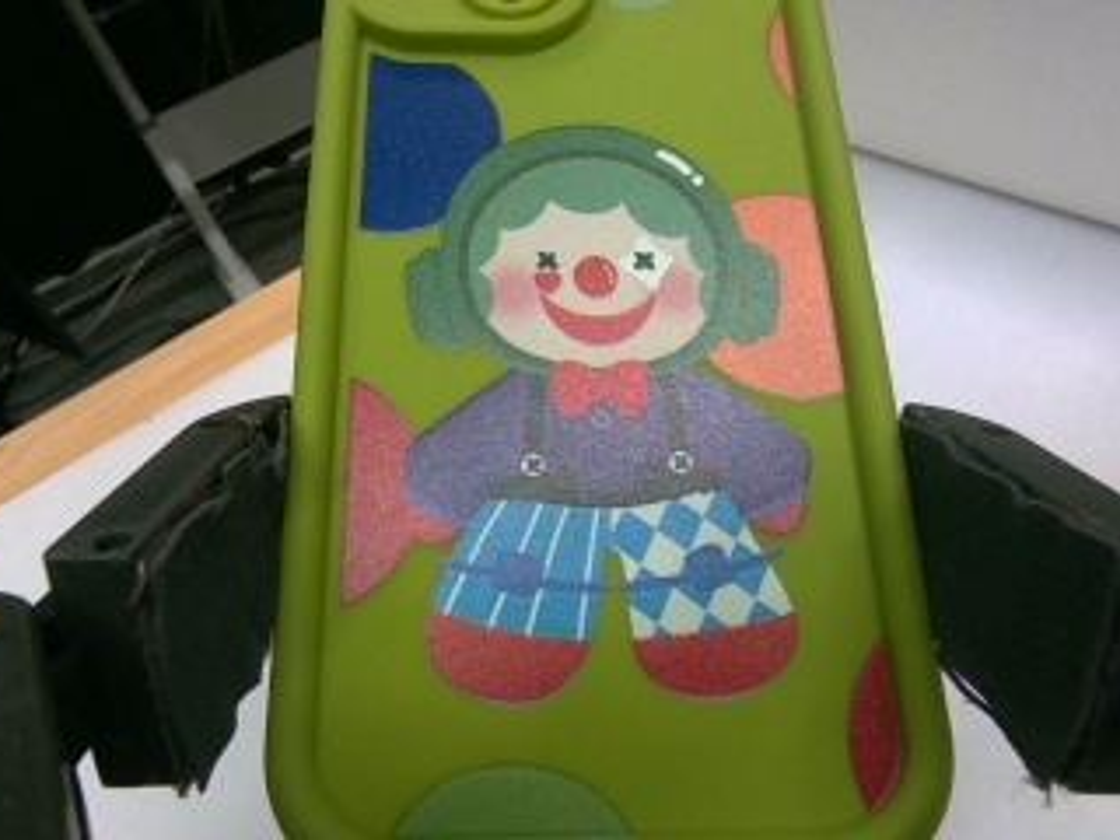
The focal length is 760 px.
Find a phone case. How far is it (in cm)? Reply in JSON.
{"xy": [607, 649], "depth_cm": 8.0}
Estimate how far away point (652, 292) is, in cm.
9.1
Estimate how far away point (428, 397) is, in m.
0.087
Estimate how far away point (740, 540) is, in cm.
8.3
